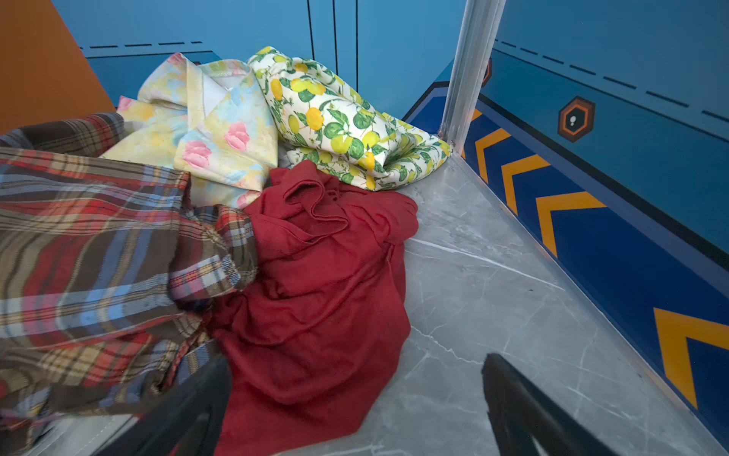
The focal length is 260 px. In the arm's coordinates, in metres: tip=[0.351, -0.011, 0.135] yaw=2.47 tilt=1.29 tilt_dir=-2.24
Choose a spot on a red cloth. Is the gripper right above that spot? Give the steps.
Red cloth: at (323, 284)
Going straight down, the gripper lands at: (357, 440)
Error right in the picture ≈ -0.031 m
Error up in the picture ≈ 0.103 m
Picture right, in the arm's axes = (cos(yaw), sin(yaw)) = (cos(2.47), sin(2.47)) = (-0.783, 0.622)
Picture up, in the arm's axes = (-sin(yaw), cos(yaw)) = (-0.622, -0.783)
Move = error right · picture right + error up · picture up = -0.031 · (-0.783, 0.622) + 0.103 · (-0.622, -0.783) = (-0.040, -0.100) m
Target = tip + move = (0.351, -0.011) + (-0.040, -0.100) = (0.311, -0.111) m
Length of the move = √((-0.040)² + (-0.100)²) = 0.108 m
Lined up (within 0.02 m)? 0.108 ≥ 0.02, so no
